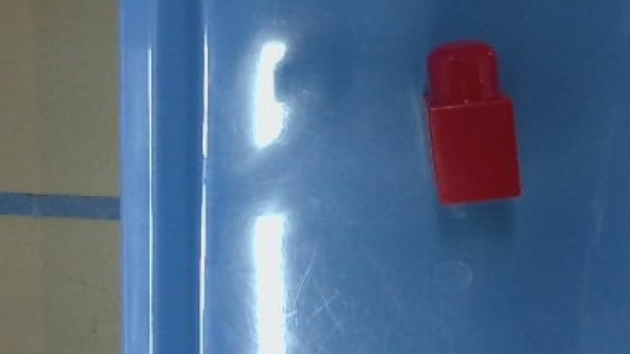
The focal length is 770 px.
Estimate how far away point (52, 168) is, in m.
0.304
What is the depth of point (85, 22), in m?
0.291
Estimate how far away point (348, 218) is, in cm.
30.8
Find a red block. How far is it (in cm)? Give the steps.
Location: (469, 110)
Opposite edges: (462, 41), (480, 200)
Apparent size = √((480 − 462)² + (200 − 41)²) = 160 px
Real size ≈ 5.9 cm
Depth = focal length × real size ÷ apparent size = 770 × 5.9 ÷ 160 = 28.4 cm
